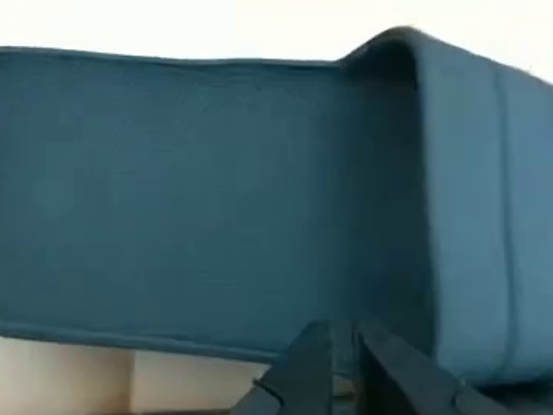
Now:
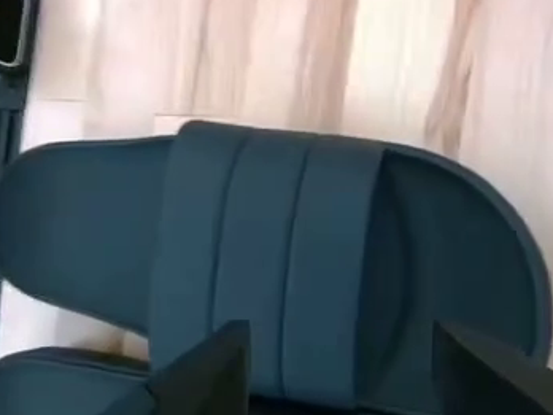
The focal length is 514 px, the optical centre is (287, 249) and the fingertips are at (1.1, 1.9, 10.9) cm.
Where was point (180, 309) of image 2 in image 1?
[479, 279]
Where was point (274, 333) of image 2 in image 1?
out of view
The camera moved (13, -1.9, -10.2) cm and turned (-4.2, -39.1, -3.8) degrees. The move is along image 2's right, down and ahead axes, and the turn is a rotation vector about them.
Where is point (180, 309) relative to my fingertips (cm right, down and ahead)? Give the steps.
Same point in image 1: (479, 279)
Lens distortion: small
With the camera's turn undone = (479, 279) rotated by (4.2, 39.1, 3.8) degrees = (1154, 291)
Shift in x = 1154 - 180 = 974 px
Pixels from centre = 1154 - 287 = 867 px
Depth = (focal length * move right - pixels from centre * move ahead) / shift = (514 * 13 - 867 * (-10.2)) / 974 = (6682 - (-8843.4)) / 974 = 15525.4 / 974 = 15.9 cm
Right of the camera = (x - centre x) * depth / focal length = (180 - 287) * 15.9 / 514 = -3.3 cm
Down from the camera = (y - centre y) * depth / focal length = (309 - 249) * 15.9 / 514 = 1.9 cm
Offset = (right, down, depth) - fingertips = (-3.3, 1.9, 15.9) - (1.1, 1.9, 10.9) = (-4.4, 0.0, 5.0) cm
Between the fingers? no
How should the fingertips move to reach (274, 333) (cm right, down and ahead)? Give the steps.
Same point in image 1: out of view, so can't triangulate
Depth: about 15.1 cm
Right of the camera = (x - centre x) * depth / focal length = (274 - 287) * 15.1 / 514 = -0.4 cm
Down from the camera = (y - centre y) * depth / focal length = (333 - 249) * 15.1 / 514 = 2.5 cm
Offset = (right, down, depth) - fingertips = (-0.4, 2.5, 15.1) - (1.1, 1.9, 10.9) = (-1.5, 0.6, 4.2) cm
Between the fingers? no
